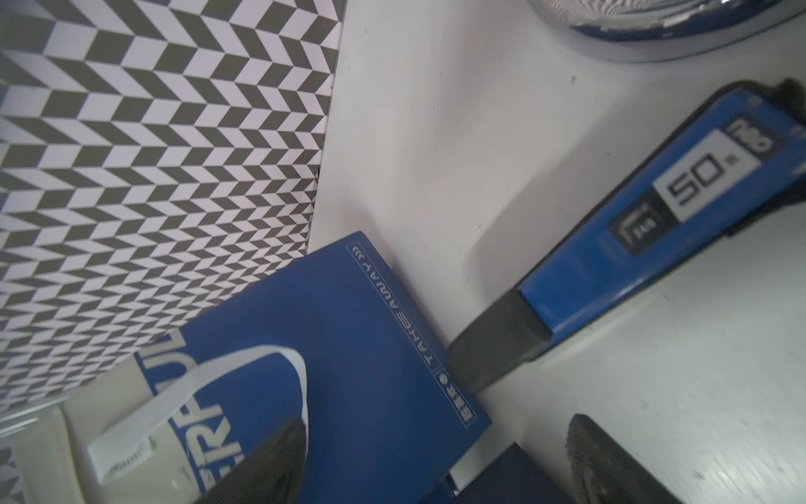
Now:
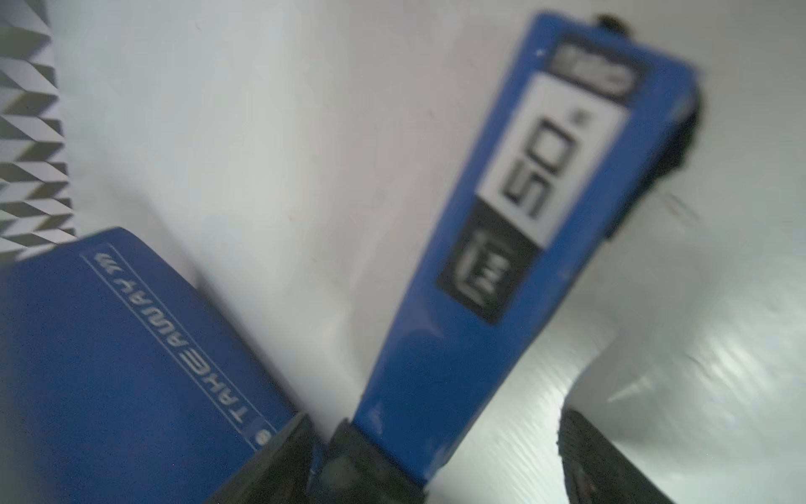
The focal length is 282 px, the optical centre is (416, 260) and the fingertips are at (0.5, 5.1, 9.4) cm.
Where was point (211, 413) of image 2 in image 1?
[415, 356]
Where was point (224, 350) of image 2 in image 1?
[414, 316]
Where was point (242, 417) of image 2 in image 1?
[431, 361]
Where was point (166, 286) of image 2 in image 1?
[383, 269]
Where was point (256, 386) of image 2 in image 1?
[435, 344]
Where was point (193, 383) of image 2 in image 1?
[404, 333]
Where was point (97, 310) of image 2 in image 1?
[352, 279]
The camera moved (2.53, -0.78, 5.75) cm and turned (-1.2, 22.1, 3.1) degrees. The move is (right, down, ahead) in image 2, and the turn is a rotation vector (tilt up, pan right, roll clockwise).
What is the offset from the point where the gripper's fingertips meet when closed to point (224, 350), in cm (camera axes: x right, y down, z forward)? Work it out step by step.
In image 1: (414, 316)
Lens distortion: small
With the camera's turn undone = (414, 316) rotated by (1.2, -22.1, -3.1) degrees = (303, 317)
Parallax in x = 303 − 224 = 79 px
Pixels from centre = 303 − 416 = -113 px
Depth = (focal length × move right − pixels from centre × move ahead) ÷ parallax = (282 × 2.53 − (-113) × 5.75) ÷ 79 = (713.46 − (-649.75)) ÷ 79 = 1363.21 ÷ 79 = 17.3 cm
Right of the camera ≈ -11.9 cm
Down from the camera ≈ 5.2 cm
From the fingertips = (right, down, depth) − fingertips = (-11.9, 5.2, 17.3) − (0.5, 5.1, 9.4) = (-12.4, 0.1, 7.9) cm
If I closed now, would that point be between the fingertips? no
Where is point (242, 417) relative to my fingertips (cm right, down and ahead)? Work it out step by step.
In image 1: (431, 361)
Lens distortion: small
With the camera's turn undone = (431, 361) rotated by (1.2, -22.1, -3.1) degrees = (325, 361)
Parallax in x = 325 − 242 = 83 px
Pixels from centre = 325 − 416 = -91 px
Depth = (focal length × move right − pixels from centre × move ahead) ÷ parallax = (282 × 2.53 − (-91) × 5.75) ÷ 83 = (713.46 − (-523.25)) ÷ 83 = 1236.71 ÷ 83 = 14.9 cm
Right of the camera ≈ -9.3 cm
Down from the camera ≈ 7.8 cm
From the fingertips = (right, down, depth) − fingertips = (-9.3, 7.8, 14.9) − (0.5, 5.1, 9.4) = (-9.8, 2.7, 5.5) cm
If I closed now, would that point be between the fingertips? no
